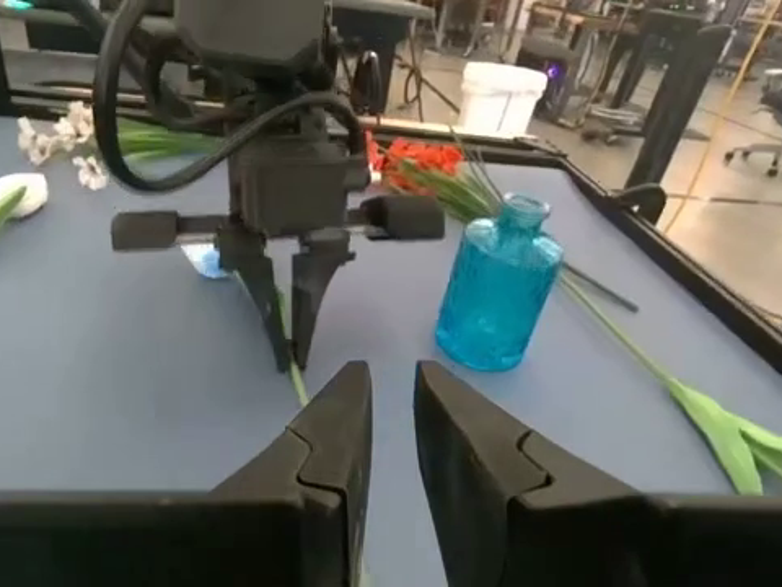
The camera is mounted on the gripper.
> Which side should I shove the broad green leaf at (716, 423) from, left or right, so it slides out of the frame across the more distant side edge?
right
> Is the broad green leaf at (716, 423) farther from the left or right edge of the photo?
left
